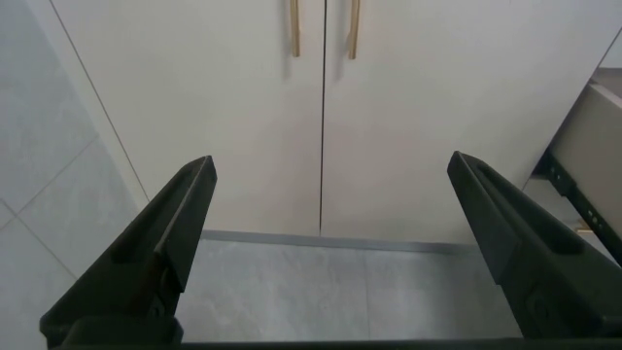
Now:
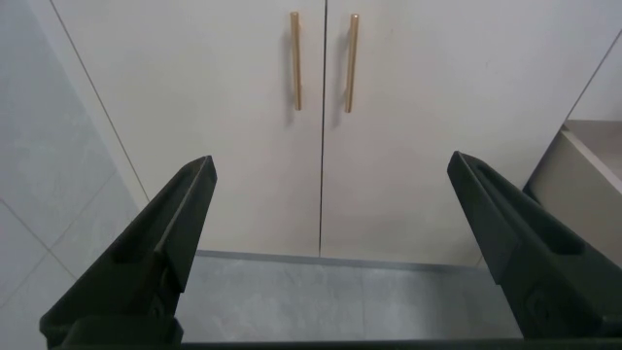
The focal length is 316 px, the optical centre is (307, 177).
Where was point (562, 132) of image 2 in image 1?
[590, 86]
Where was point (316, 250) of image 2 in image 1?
[316, 229]
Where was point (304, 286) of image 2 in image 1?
[304, 269]
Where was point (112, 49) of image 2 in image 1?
out of view
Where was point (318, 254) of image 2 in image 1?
[318, 233]
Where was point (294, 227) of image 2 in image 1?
[293, 202]
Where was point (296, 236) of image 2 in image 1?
[295, 212]
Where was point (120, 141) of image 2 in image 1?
[102, 100]
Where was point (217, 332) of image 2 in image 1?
[209, 316]
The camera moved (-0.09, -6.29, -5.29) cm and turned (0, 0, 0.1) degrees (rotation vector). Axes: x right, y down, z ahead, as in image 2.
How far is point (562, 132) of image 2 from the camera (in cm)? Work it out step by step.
Match in image 1: (590, 86)
Lens distortion: too large to triangulate
Depth by eye ~ 53.4 cm
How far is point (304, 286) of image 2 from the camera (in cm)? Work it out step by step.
Match in image 1: (304, 269)
Lens distortion: small
Without the rotation = (304, 269) rotated by (0, 0, -0.1) degrees = (304, 269)
Shift in y = 269 - 286 = -17 px
Pixels from centre = 269 - 177 = 92 px
Depth = (focal length * move down - pixels from centre * move ahead) / shift = (316 * (-6.29) - 92 * (-5.29)) / (-17) = (-1987.64 - (-486.68)) / (-17) = -1500.96 / (-17) = 88.3 cm
